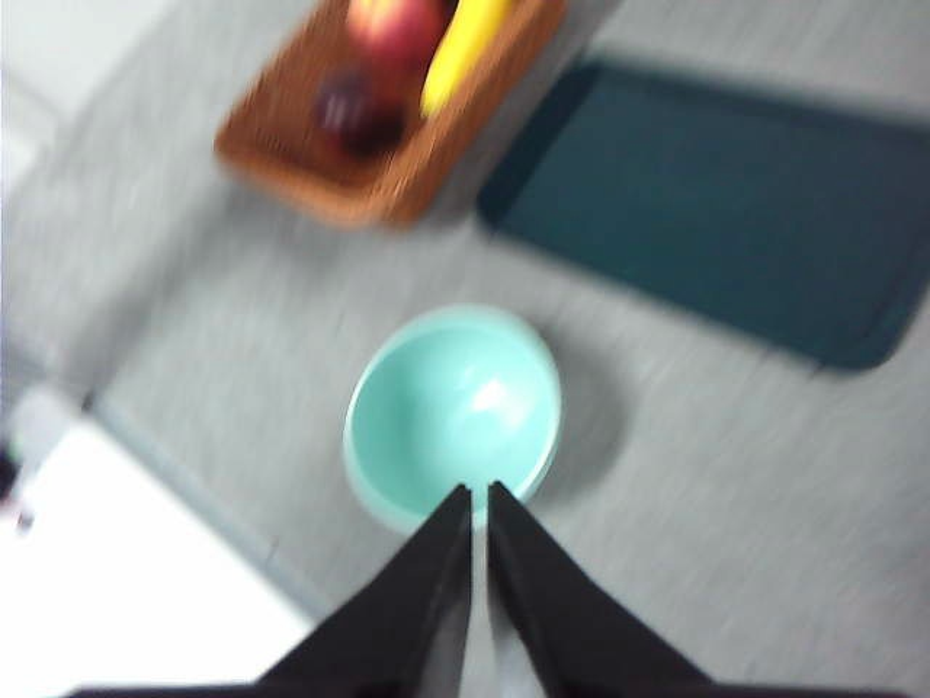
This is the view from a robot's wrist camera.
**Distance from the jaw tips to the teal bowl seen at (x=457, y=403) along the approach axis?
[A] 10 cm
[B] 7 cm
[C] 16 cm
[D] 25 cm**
D

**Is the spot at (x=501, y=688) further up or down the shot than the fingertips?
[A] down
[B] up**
A

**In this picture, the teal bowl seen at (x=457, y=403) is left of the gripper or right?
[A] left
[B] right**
A

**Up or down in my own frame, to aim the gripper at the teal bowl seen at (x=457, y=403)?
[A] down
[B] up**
A

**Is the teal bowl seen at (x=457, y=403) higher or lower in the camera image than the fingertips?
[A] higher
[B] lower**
A

